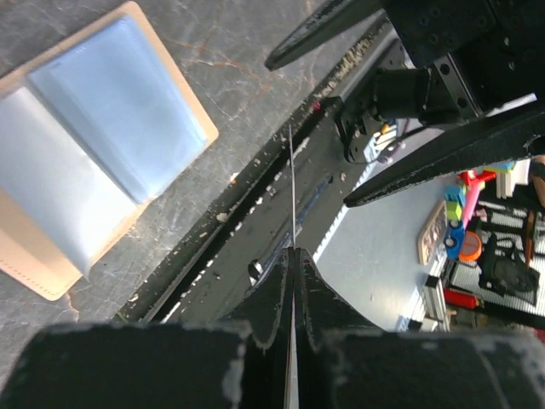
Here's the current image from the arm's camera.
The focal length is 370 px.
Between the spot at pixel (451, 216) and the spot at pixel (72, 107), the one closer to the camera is the spot at pixel (72, 107).
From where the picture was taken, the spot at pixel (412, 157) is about 16.8 centimetres away.
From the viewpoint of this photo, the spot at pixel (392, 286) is 63.1 centimetres away.
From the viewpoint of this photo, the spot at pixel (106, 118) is 22.6 centimetres away.
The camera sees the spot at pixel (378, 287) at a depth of 58.3 centimetres.
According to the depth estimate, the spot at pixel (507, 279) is 335.7 centimetres from the camera.
